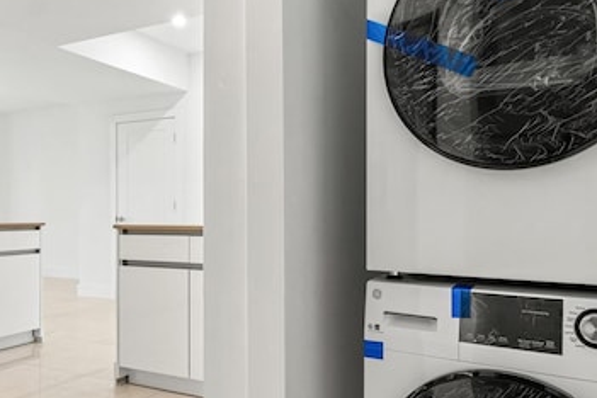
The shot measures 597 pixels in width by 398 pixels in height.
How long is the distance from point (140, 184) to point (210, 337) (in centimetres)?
564

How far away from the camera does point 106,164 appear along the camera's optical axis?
22.2ft

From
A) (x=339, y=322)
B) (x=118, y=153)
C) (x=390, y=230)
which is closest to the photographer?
(x=390, y=230)

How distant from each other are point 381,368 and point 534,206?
1.43 ft

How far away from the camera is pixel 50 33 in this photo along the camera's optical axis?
406 centimetres

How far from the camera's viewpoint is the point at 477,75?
40.8 inches

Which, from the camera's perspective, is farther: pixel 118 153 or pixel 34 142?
pixel 34 142

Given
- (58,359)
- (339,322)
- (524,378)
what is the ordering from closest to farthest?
(524,378)
(339,322)
(58,359)

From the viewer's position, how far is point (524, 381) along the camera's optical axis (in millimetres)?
943

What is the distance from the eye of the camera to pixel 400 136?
44.1 inches

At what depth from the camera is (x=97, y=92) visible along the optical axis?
20.7ft

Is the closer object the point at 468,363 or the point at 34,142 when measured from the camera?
the point at 468,363

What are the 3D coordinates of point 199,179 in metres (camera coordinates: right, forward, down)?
(-1.11, 6.04, -0.21)

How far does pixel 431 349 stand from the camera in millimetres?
1037

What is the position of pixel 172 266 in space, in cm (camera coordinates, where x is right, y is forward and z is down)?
(-68, 290, 37)

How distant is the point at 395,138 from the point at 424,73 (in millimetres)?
140

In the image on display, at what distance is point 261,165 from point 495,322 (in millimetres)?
536

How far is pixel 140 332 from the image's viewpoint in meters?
2.98

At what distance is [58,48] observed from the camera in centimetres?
454

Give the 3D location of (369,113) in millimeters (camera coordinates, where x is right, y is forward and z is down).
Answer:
(154, 1159, -184)

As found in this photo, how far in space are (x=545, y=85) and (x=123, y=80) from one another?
531 cm

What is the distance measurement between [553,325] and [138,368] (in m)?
2.55

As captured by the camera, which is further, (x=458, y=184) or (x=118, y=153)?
(x=118, y=153)
